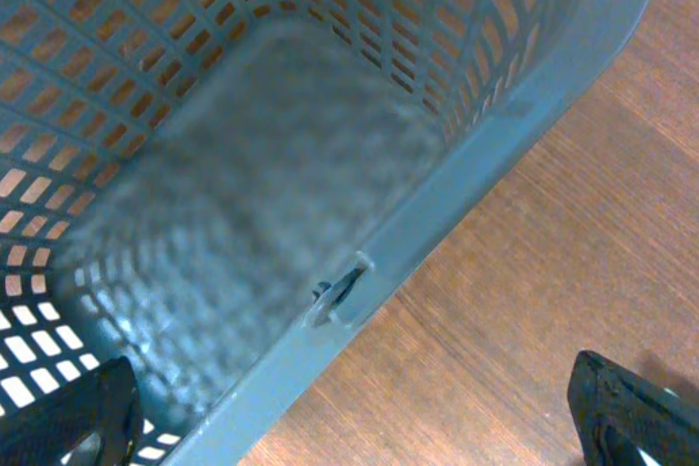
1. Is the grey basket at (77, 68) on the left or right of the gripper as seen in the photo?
left
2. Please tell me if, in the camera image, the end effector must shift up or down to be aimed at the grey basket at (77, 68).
up
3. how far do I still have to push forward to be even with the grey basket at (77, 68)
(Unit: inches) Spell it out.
ten inches
